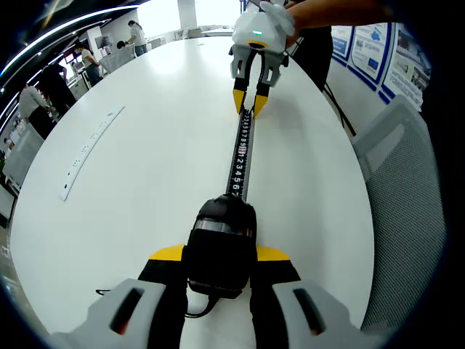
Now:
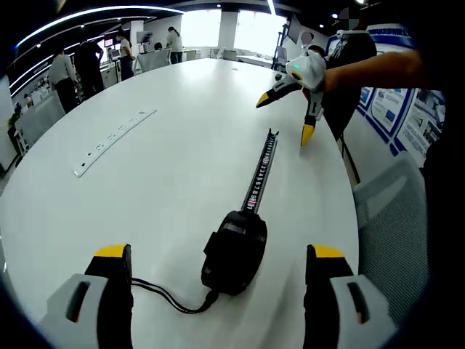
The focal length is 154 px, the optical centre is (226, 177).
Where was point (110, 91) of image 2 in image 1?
[79, 103]
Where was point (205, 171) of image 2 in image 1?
[181, 157]
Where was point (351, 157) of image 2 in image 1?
[339, 111]
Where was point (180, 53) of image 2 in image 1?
[144, 45]
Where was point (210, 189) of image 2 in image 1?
[189, 176]
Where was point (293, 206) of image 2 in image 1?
[287, 175]
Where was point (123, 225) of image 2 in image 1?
[113, 238]
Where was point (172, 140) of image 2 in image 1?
[143, 134]
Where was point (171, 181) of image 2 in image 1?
[148, 178]
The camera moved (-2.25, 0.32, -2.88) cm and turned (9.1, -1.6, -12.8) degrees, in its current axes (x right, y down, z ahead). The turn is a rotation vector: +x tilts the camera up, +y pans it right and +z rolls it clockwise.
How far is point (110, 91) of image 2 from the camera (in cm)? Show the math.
In image 1: (79, 103)
Lens distortion: too large to triangulate
Depth ≈ 58.3 cm
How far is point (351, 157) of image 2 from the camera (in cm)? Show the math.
In image 1: (339, 111)
Lens distortion: too large to triangulate
Depth ≈ 163.3 cm
